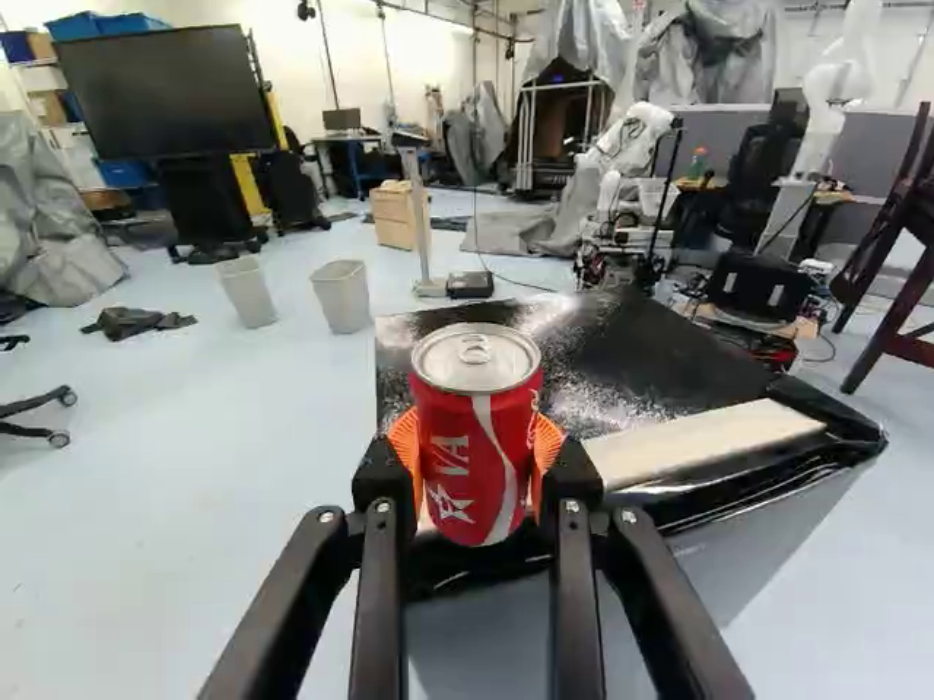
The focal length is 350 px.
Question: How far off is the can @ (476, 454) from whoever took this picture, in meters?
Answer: 0.14 meters

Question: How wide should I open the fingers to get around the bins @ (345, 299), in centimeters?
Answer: 28 centimeters

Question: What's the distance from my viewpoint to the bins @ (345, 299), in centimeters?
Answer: 208 centimeters

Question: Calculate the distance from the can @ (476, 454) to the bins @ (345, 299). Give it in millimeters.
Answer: 2137 millimeters

